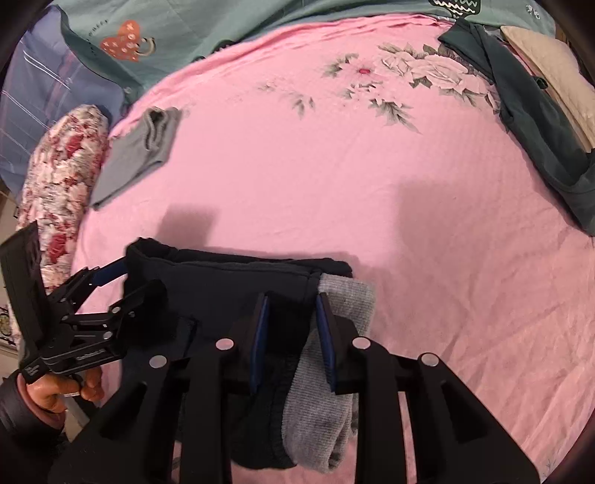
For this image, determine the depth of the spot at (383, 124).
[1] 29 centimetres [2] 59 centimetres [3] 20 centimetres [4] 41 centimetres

[3]

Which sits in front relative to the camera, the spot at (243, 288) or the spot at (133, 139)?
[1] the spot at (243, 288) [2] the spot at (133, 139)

[1]

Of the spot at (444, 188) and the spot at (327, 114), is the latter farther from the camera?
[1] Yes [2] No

[1]

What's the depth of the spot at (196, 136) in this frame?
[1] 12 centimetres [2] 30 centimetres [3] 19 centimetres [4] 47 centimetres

[2]

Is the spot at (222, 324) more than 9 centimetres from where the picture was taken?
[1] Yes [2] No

[1]

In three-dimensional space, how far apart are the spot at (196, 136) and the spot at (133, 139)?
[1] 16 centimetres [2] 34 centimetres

[1]

